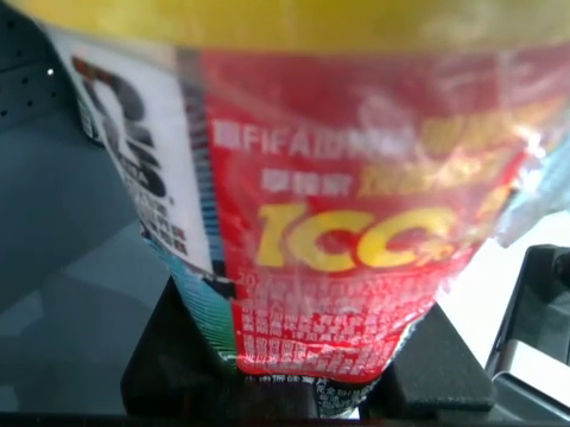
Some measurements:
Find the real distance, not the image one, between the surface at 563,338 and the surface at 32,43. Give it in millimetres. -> 609mm.
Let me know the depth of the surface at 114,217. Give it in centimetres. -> 31.4cm.
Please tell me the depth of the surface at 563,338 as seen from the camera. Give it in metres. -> 0.459m.
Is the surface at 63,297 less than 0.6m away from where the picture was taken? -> Yes.
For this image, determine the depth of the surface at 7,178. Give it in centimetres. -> 29.9cm.
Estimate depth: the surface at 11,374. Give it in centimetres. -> 21.8cm.
